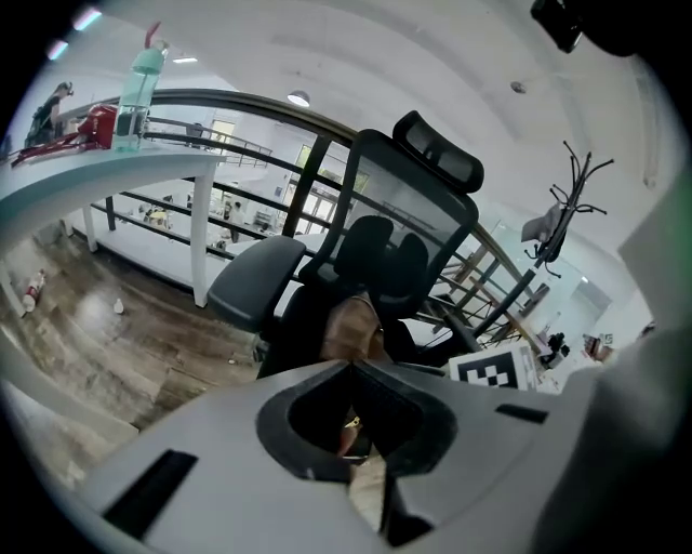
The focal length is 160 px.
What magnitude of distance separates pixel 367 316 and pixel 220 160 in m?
0.698

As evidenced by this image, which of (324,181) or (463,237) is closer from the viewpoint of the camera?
(463,237)

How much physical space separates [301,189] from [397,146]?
1.340 feet

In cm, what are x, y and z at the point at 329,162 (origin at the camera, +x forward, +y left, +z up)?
(59.4, 7.4, 47.1)

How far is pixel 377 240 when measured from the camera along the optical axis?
506mm

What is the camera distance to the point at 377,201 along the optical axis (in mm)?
470

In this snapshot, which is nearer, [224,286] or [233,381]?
[224,286]

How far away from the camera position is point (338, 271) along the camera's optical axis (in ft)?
1.745

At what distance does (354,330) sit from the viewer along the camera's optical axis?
0.377 meters

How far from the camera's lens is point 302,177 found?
1.964 ft

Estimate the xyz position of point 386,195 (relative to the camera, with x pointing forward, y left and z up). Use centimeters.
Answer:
(46.6, -12.2, 25.1)

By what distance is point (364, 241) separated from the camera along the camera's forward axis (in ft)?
1.649

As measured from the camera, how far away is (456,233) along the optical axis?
520mm

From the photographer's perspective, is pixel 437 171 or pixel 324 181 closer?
pixel 437 171

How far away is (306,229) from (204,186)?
46.6cm

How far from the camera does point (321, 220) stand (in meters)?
0.713

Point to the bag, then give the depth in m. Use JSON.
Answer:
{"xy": [351, 329], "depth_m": 0.379}

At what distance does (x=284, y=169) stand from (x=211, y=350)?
897 mm
